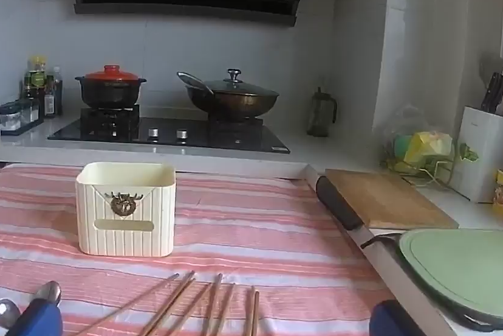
(1) Does the cream utensil holder at pixel (124, 204) have a width below 9.3 centimeters? Reply YES or NO.
Solution: NO.
(2) In this wrist photo, which way must the cream utensil holder at pixel (124, 204) be shifted sideways to sit at the horizontal centre?
Solution: Right.
(3) Which way, left or right, should the wooden board at pixel (384, 201) be dragged across the image to reach the cream utensil holder at pixel (124, 204)?
Solution: Left.
